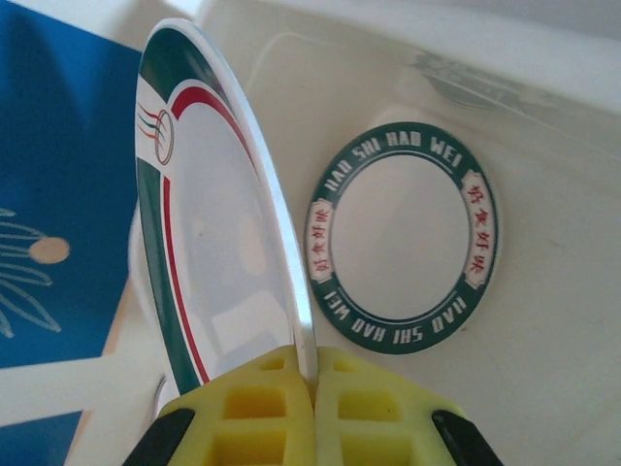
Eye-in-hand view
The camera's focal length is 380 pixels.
Of the spot at (476, 149) and the spot at (595, 215), the one nearer the lens is the spot at (595, 215).
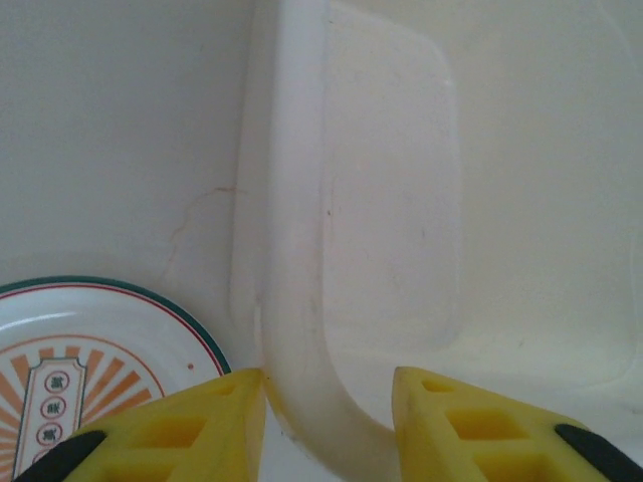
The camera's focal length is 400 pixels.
Of the spot at (18, 445) and the spot at (252, 27), the one nearer the lens is the spot at (18, 445).
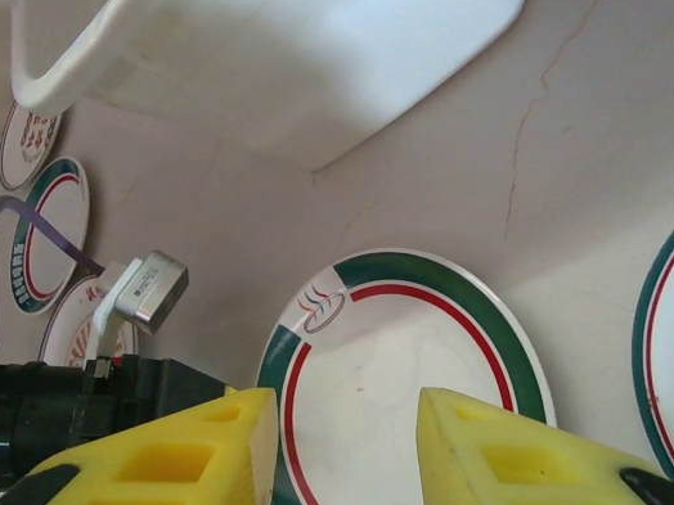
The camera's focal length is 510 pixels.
Of the spot at (432, 217) and the spot at (127, 66), the one nearer the lens is the spot at (127, 66).
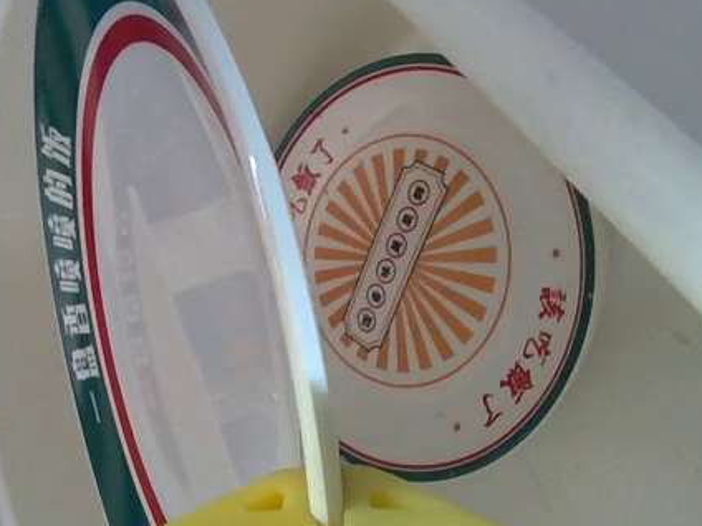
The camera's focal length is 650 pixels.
Of the spot at (669, 483) and the spot at (98, 22), the one nearer the lens is the spot at (98, 22).
